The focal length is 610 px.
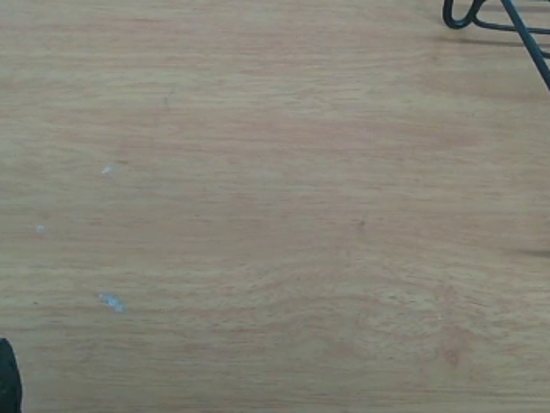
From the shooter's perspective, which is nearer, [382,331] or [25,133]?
[382,331]

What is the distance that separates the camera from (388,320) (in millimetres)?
200

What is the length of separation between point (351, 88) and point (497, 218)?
0.091 metres

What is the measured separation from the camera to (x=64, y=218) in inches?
8.80

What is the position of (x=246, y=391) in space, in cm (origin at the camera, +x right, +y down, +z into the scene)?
(-0.8, 5.4, 18.4)

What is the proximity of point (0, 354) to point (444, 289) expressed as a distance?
0.151 meters

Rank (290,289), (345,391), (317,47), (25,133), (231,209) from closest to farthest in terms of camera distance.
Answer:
(345,391), (290,289), (231,209), (25,133), (317,47)

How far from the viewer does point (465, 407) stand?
182 mm

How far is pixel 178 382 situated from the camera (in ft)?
0.607

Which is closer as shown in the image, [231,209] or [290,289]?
[290,289]

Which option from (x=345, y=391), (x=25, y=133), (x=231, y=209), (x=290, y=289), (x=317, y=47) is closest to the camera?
(x=345, y=391)

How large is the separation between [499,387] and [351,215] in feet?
0.254

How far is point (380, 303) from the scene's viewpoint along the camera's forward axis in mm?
204

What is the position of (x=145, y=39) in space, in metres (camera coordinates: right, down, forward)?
(-0.063, -0.082, 0.296)

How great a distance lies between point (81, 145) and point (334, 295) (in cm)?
11.9

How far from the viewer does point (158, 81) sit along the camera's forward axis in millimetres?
275

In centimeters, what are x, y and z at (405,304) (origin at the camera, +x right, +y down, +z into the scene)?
(4.4, 3.3, 20.4)

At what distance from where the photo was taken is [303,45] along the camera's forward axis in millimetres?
297

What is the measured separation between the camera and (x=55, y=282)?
0.676 feet

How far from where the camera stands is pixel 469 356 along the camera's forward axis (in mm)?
193

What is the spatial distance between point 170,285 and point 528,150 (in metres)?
0.158

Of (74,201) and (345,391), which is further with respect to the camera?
(74,201)

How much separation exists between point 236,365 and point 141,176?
0.284 feet
